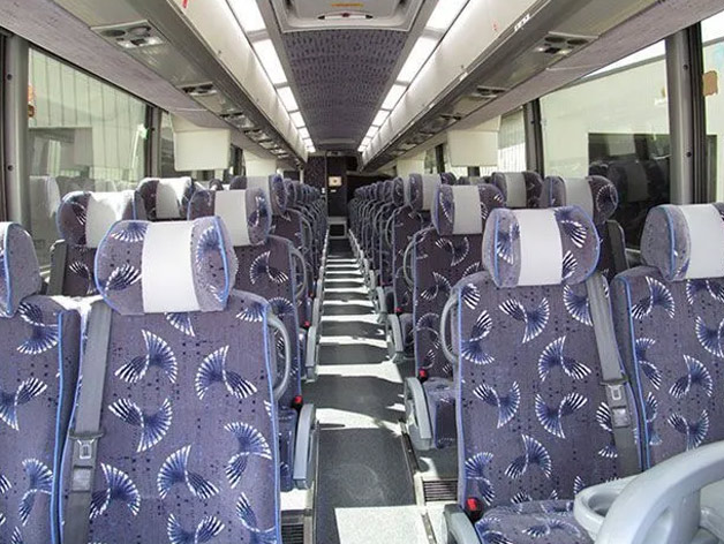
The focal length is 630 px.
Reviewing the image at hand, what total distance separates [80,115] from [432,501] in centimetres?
422

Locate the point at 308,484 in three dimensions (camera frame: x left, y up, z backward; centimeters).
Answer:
(24, -94, -277)

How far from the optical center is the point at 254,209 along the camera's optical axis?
3.23m

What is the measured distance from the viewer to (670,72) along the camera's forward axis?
14.3 feet

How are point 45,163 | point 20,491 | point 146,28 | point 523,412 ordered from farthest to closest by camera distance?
1. point 45,163
2. point 146,28
3. point 523,412
4. point 20,491

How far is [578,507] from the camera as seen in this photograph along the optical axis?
3.22 ft

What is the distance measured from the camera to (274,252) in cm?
346

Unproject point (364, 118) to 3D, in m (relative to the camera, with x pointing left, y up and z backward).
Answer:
(-0.05, 2.70, -11.01)

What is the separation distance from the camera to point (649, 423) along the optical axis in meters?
2.28

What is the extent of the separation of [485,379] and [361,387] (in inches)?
123

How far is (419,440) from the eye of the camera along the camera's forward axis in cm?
335

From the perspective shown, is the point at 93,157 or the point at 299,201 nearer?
the point at 93,157

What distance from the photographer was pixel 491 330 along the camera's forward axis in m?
2.25

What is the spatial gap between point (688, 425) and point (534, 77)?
3.67 m

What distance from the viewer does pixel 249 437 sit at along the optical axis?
6.24 feet

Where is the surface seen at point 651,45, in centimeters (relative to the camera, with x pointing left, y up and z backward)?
(-209, 163, -452)

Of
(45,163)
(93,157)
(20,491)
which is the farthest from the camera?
(93,157)

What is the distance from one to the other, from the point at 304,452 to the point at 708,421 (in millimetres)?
1595

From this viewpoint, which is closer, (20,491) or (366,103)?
(20,491)

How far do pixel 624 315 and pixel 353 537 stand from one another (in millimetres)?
1620

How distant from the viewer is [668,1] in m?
3.17

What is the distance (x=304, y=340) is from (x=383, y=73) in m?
3.45

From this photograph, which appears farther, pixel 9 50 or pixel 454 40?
pixel 454 40
